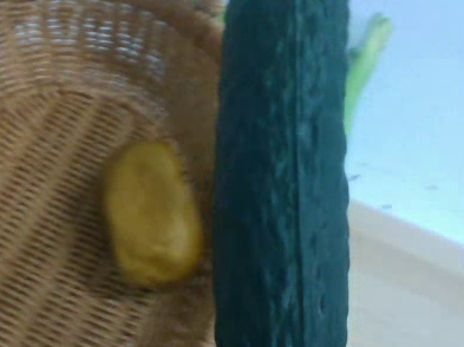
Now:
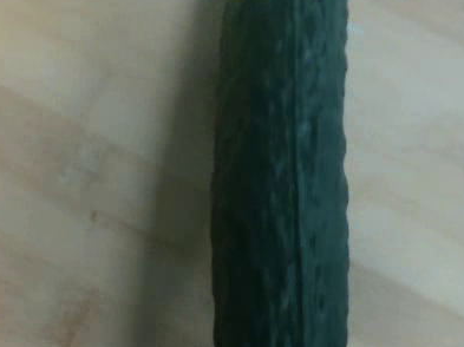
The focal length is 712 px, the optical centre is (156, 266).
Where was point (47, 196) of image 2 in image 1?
out of view
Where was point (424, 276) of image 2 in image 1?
out of view
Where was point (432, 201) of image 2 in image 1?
out of view
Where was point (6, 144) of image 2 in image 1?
out of view
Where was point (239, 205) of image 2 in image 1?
moved
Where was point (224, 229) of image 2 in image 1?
moved
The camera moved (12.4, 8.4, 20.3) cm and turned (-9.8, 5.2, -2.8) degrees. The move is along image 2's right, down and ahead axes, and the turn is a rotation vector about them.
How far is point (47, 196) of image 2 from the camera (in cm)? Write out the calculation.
In image 1: out of view, so can't triangulate
Estimated depth ≈ 23.6 cm
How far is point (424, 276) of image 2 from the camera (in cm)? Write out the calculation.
In image 1: out of view, so can't triangulate
Estimated depth ≈ 24.9 cm
